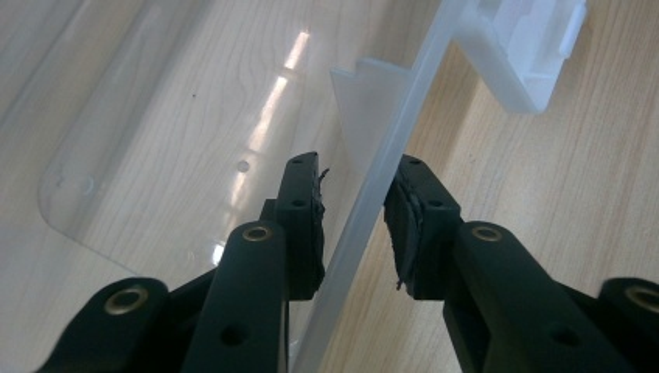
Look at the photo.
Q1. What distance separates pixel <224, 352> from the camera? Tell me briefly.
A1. Close to 1.8 inches.

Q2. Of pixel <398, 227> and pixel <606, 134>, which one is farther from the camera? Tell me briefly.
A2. Pixel <606, 134> is more distant.

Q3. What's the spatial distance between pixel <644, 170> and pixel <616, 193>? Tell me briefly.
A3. The distance is about 0.7 inches.

